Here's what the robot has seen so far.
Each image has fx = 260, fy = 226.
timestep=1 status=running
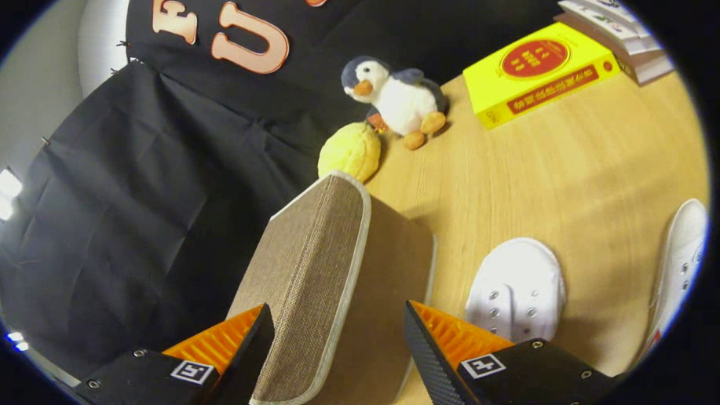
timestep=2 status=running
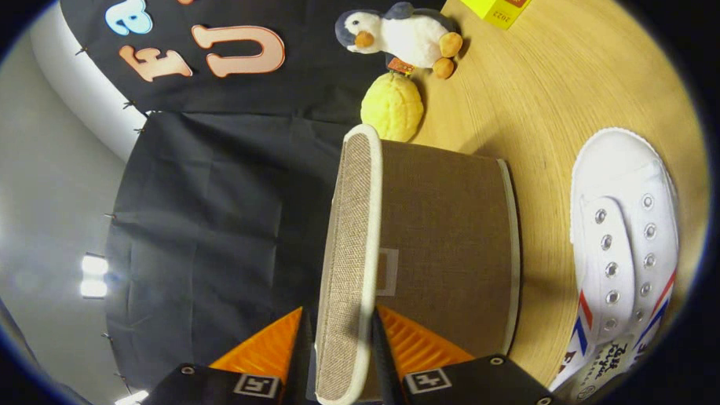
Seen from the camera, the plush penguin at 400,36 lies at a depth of 0.34 m.
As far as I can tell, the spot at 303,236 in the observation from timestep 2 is 1.06 m from the camera.
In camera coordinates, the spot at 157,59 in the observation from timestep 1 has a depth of 0.75 m.
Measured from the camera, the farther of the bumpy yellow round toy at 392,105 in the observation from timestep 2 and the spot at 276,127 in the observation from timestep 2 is the spot at 276,127 in the observation from timestep 2.
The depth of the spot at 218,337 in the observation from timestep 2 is 0.87 m.
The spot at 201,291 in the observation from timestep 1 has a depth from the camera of 0.84 m.
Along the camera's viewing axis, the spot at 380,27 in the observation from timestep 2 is 0.34 m out.
